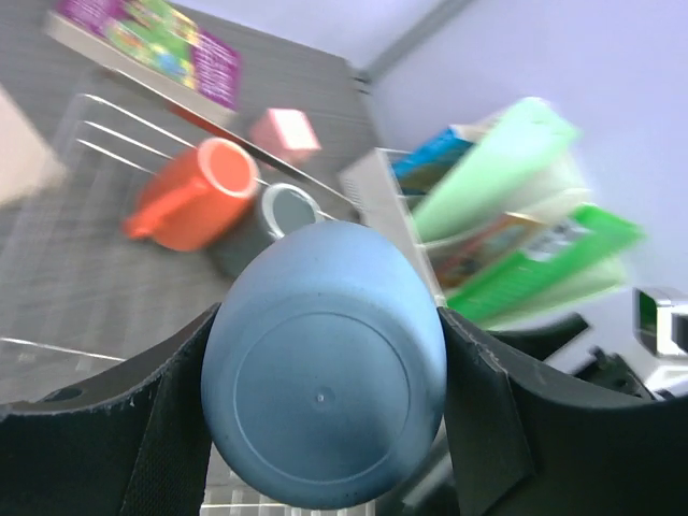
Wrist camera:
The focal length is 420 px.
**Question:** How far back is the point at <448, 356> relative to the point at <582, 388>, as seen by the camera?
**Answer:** Approximately 0.037 m.

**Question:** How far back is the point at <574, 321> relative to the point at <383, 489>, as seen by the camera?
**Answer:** Approximately 0.247 m.

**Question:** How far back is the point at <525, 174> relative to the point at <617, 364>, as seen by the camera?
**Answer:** Approximately 0.424 m.

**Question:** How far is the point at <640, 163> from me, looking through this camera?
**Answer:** 0.629 m or so.

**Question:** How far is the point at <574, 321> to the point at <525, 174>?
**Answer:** It's about 0.410 m.

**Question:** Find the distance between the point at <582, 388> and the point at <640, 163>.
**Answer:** Around 0.706 m.

